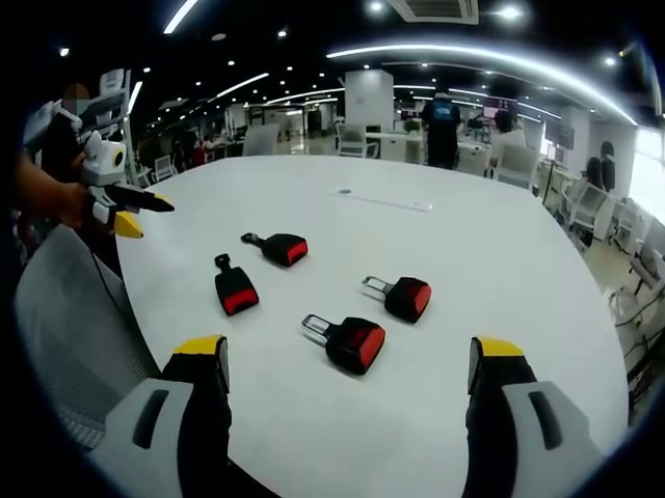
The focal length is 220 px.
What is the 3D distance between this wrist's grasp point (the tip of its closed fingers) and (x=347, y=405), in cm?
9.0

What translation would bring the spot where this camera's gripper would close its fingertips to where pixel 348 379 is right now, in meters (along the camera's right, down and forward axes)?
(0.006, 0.068, 0.061)

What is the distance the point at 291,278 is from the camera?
0.33 m

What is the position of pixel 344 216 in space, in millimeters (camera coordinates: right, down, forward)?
(15, -71, 510)

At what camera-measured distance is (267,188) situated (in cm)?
76.9

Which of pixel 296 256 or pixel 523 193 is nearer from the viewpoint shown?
pixel 296 256

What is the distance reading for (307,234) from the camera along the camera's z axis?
0.44 meters

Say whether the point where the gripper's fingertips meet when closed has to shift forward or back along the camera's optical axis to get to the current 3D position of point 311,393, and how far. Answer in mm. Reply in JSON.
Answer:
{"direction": "forward", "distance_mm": 48}

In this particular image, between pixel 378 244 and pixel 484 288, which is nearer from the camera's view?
pixel 484 288

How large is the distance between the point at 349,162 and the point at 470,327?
3.476ft

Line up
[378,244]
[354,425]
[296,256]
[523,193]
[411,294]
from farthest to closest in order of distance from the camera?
[523,193] → [378,244] → [296,256] → [411,294] → [354,425]

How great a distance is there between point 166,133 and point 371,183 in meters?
6.74

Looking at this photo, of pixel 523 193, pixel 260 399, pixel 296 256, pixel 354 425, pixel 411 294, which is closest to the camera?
pixel 354 425

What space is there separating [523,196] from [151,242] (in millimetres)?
1378

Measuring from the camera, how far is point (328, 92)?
18.287 ft

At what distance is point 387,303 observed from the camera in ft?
0.84

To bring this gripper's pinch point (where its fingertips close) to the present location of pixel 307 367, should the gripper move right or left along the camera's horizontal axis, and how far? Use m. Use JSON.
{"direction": "left", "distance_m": 0.036}

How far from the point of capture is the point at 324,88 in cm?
557.0

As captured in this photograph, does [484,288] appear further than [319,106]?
No

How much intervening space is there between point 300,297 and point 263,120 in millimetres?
7350

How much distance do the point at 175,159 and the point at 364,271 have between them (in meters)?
6.18

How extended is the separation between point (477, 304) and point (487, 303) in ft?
0.06

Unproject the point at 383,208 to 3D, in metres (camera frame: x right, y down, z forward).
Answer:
(0.117, -0.099, 0.549)

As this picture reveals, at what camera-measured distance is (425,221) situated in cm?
47.5

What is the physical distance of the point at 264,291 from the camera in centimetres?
30.2

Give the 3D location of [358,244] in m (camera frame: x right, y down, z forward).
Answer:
(0.038, -0.004, 0.401)

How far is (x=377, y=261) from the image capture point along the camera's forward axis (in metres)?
0.35
